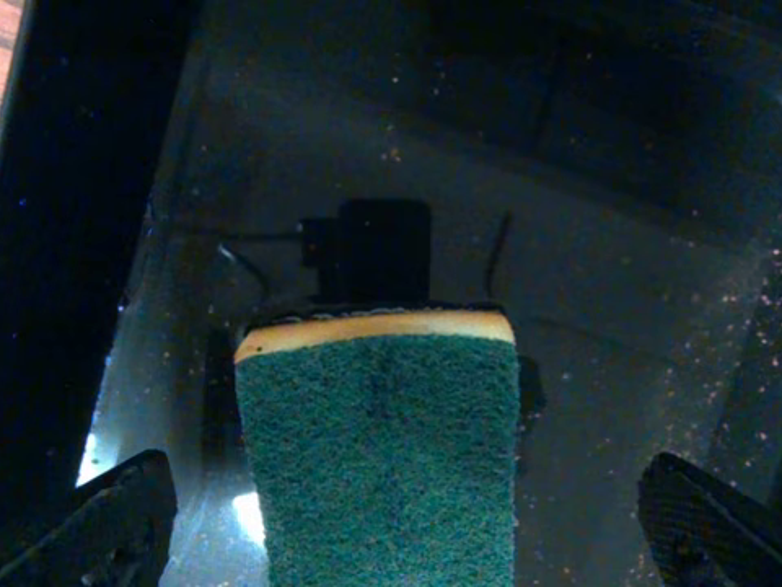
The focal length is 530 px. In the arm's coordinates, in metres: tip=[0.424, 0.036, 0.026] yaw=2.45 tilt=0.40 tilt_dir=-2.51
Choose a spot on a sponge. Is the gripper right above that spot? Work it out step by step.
Sponge: at (380, 393)
Spot straight below the gripper: (399, 474)
Gap right in the image ≈ -0.004 m
Gap up in the image ≈ 0.015 m
Image right, in the arm's axes = (cos(yaw), sin(yaw)) = (cos(2.45), sin(2.45)) = (-0.770, 0.638)
Image up, in the arm's axes = (-sin(yaw), cos(yaw)) = (-0.638, -0.770)
Move = gap right * image right + gap up * image up = -0.004 * (-0.770, 0.638) + 0.015 * (-0.638, -0.770) = (-0.006, -0.014) m
Target = tip + move = (0.424, 0.036) + (-0.006, -0.014) = (0.418, 0.022) m
Distance to move = sqrt((-0.006)^2 + (-0.014)^2) = 0.015 m
Lined up (within 0.02 m)? 0.015 < 0.02, so yes
